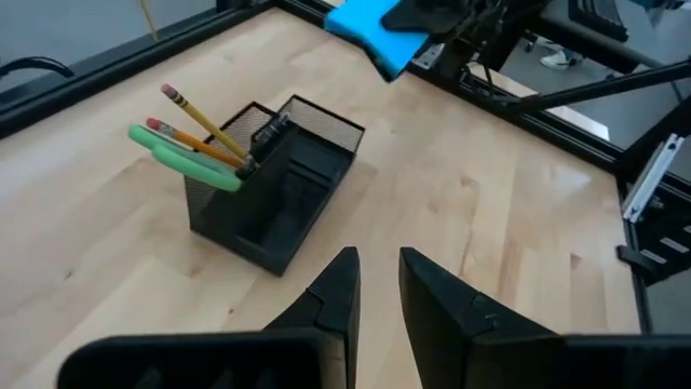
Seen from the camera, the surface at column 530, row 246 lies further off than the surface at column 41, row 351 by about 20.3 cm.
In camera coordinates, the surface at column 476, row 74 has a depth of 69.9 cm.
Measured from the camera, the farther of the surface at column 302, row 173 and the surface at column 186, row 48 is the surface at column 186, row 48.
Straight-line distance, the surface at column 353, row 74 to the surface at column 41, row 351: 53.0 cm.
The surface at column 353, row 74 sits 60.1 cm from the camera.
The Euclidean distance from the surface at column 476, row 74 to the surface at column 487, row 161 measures 24.7 cm.
